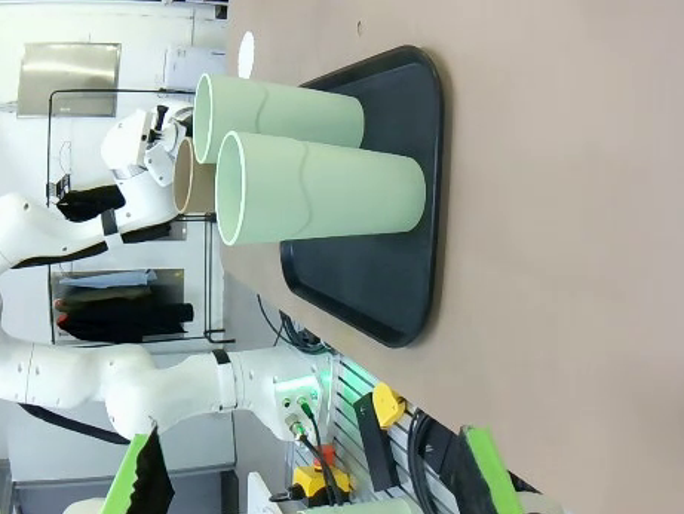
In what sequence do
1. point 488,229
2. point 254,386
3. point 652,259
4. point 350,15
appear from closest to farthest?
point 652,259, point 488,229, point 350,15, point 254,386

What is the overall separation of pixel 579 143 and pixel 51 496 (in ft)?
15.869

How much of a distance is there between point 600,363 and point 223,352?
2.541 ft

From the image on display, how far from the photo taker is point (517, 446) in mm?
345

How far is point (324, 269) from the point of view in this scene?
62.6 cm

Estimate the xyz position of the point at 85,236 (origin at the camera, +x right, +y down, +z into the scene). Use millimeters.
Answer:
(-424, -38, 824)

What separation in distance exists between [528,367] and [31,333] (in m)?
4.177

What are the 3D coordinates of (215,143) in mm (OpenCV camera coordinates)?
(-111, -102, 463)

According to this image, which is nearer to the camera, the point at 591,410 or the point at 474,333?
the point at 591,410

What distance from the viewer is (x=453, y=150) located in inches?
16.18

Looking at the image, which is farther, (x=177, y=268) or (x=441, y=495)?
(x=177, y=268)

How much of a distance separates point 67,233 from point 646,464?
843 millimetres

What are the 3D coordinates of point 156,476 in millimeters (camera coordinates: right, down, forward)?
(-44, 52, 117)

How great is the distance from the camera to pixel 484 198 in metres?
0.381

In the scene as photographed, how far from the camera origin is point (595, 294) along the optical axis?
0.291 m

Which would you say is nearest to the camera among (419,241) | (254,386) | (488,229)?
(488,229)

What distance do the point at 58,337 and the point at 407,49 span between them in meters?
3.989

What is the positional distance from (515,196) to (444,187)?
0.081 meters

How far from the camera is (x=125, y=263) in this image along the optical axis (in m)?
3.872

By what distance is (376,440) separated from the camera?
781 mm

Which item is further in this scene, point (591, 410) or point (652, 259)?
point (591, 410)

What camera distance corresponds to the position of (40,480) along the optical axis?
3717 mm

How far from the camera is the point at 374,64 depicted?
0.486 meters
